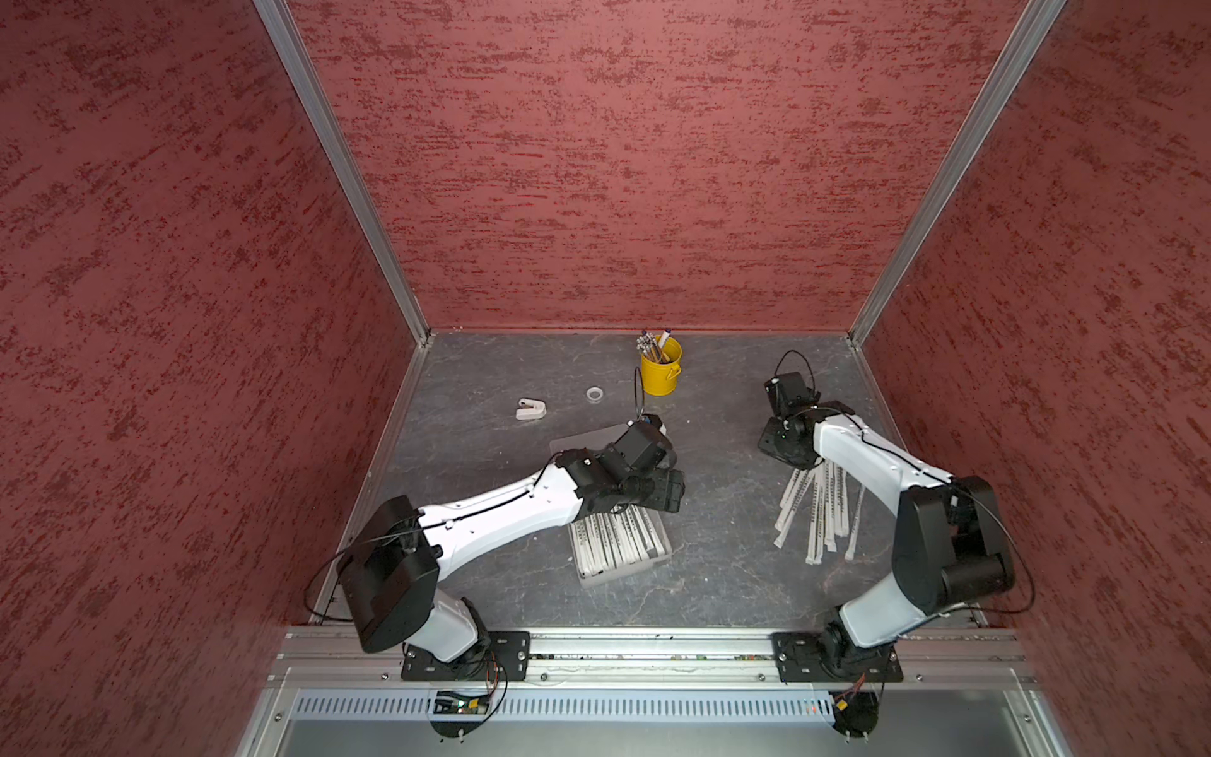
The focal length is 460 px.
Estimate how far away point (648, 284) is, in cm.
115.2
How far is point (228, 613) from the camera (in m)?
0.657
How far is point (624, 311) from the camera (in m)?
1.219
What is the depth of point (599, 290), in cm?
116.0
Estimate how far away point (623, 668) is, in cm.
74.8
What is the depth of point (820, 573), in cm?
84.5
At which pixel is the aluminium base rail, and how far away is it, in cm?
(617, 662), 75.9 cm
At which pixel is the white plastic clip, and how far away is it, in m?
(528, 409), 1.054 m
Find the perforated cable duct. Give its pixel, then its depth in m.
(410, 709), 0.714 m
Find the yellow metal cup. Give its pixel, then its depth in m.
(657, 378), 1.060 m
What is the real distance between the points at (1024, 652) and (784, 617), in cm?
39.3
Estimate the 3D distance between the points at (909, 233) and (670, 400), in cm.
64.7
